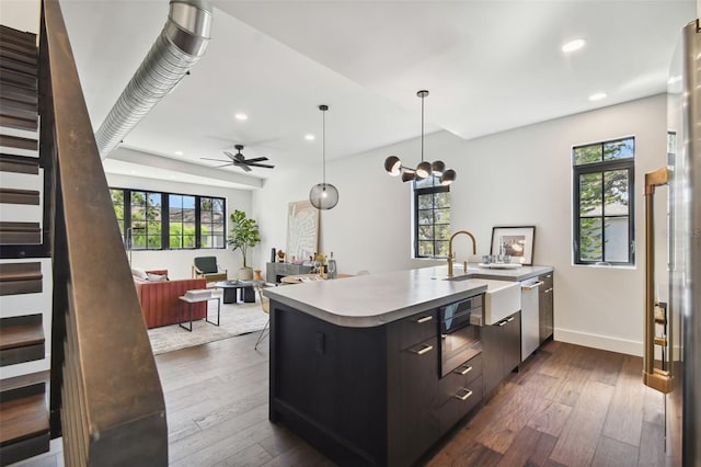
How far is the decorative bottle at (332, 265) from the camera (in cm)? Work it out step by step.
Edges: (331, 251), (333, 278)
Actual span ≈ 38.1 cm
Apparent span = √((333 - 331)² + (278 - 251)²) = 27 px
Focal length ≈ 320 px
Distance from the camera = focal length · actual span / apparent span = 320 · 38.1 / 27 = 451.6 cm
